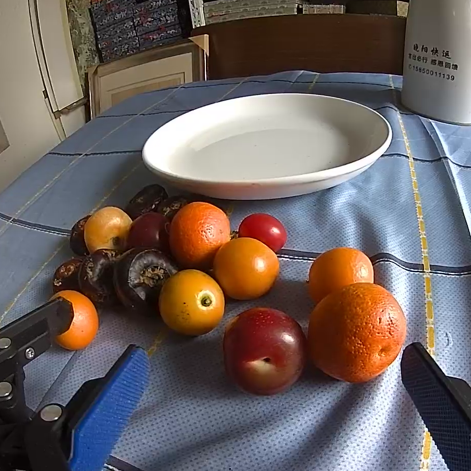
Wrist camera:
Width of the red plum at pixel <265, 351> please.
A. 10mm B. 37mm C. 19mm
B.
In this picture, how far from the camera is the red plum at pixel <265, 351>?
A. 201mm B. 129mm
B.
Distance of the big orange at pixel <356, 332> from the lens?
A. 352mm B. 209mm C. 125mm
C.
